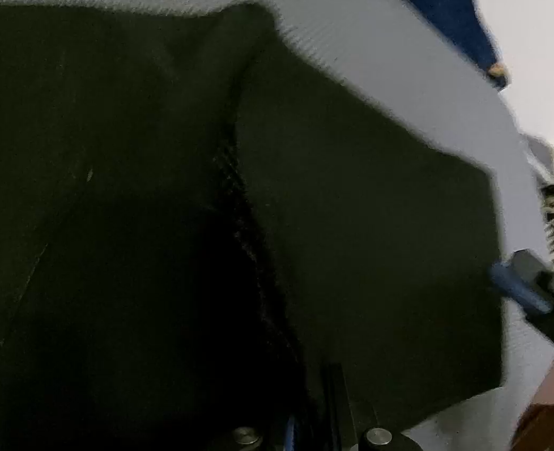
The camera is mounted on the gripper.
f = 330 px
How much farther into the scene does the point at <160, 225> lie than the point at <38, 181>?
roughly 2.5 centimeters
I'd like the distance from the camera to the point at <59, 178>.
roughly 9.1 centimeters
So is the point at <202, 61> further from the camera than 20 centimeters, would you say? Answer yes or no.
no
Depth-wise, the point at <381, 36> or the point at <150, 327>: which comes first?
the point at <150, 327>
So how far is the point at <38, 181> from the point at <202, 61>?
roughly 8.7 centimeters
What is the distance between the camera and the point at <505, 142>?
roughly 48.4 centimeters
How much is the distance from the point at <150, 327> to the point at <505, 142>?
roughly 62.6 centimeters
